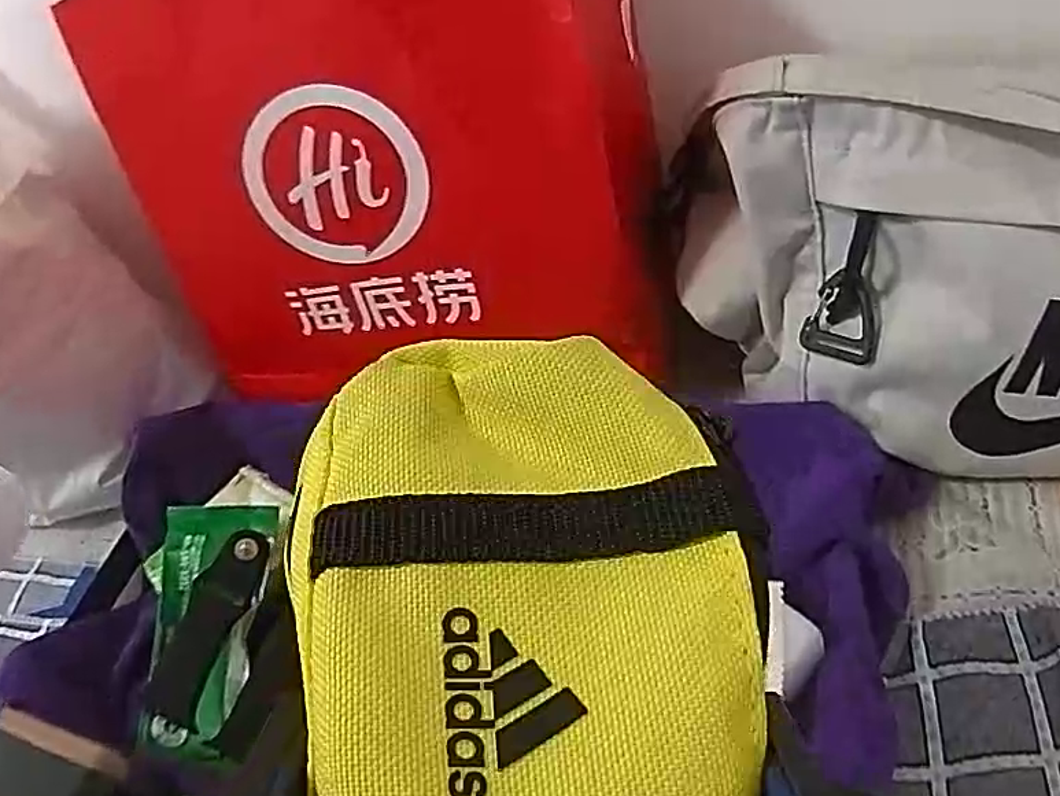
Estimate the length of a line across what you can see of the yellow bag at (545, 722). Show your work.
Real size ≈ 5.5 cm
Endpoints: (307, 715), (764, 730)
Apparent size = √((764 - 307)² + (730 - 715)²) = 457 px
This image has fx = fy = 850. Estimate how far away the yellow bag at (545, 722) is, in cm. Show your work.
Depth = focal length × real size / apparent size = 850 × 5.5 / 457 = 10.2 cm
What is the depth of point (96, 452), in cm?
41.7
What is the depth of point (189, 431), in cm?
41.4
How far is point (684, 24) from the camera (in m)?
0.365
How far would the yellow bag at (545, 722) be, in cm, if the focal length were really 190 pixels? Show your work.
Depth = focal length × real size / apparent size = 190 × 5.5 / 457 = 2.3 cm
